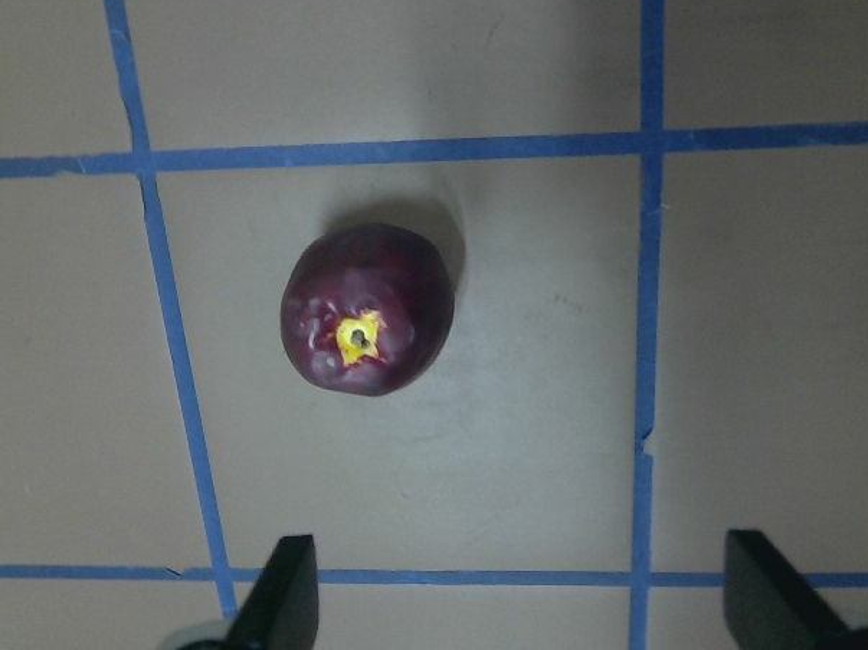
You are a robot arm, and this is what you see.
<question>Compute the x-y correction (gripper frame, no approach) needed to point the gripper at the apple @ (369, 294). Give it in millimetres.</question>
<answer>Left 50 mm, up 51 mm</answer>
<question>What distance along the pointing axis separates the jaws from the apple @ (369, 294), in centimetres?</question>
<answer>Approximately 10.4 cm</answer>
